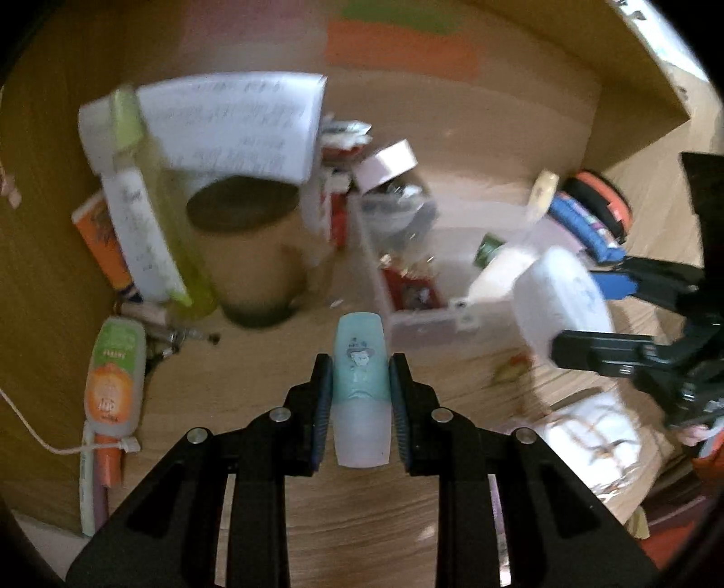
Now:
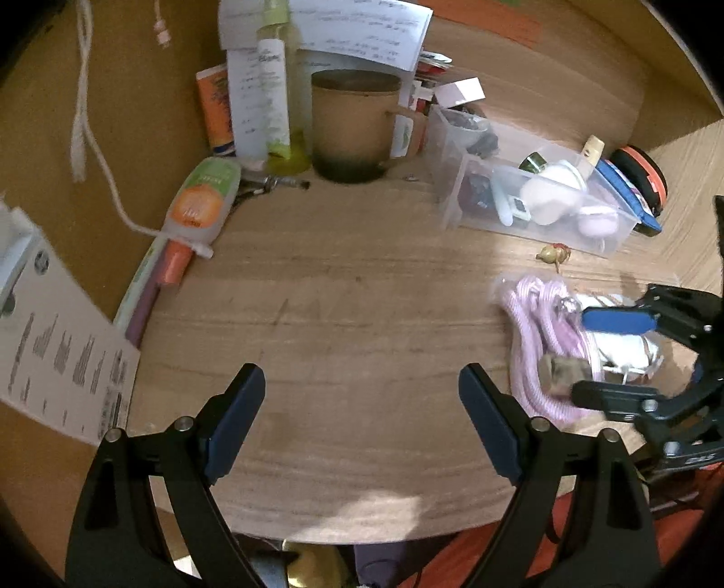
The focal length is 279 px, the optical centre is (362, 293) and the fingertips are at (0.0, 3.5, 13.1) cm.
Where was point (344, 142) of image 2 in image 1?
[242, 290]
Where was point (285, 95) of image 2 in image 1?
[161, 238]
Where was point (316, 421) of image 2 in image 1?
out of view
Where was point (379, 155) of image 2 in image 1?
[289, 293]
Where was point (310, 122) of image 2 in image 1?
[201, 259]
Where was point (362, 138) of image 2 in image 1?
[261, 282]
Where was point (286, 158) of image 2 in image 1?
[187, 304]
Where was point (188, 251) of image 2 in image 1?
[116, 451]
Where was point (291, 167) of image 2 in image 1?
[197, 310]
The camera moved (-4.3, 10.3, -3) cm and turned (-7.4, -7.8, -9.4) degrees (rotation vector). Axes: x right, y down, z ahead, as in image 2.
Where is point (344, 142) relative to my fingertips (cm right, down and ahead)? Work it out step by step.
In image 1: (242, 290)
Lens distortion: too large to triangulate
Estimated depth ~ 23.7 cm
Right of the camera ~ -1.7 cm
Down from the camera ~ -14.4 cm
Offset = (right, down, depth) - fingertips = (-1.7, -14.4, 23.7) - (0.0, 3.5, 13.1) = (-1.7, -17.9, 10.6) cm
Between the fingers? no
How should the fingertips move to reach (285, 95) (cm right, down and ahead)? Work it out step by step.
In image 1: (161, 238)
Lens distortion: too large to triangulate
Estimated depth ~ 20.7 cm
Right of the camera ~ -7.2 cm
Down from the camera ~ -18.7 cm
Offset = (right, down, depth) - fingertips = (-7.2, -18.7, 20.7) - (0.0, 3.5, 13.1) = (-7.2, -22.2, 7.6) cm
Between the fingers? no
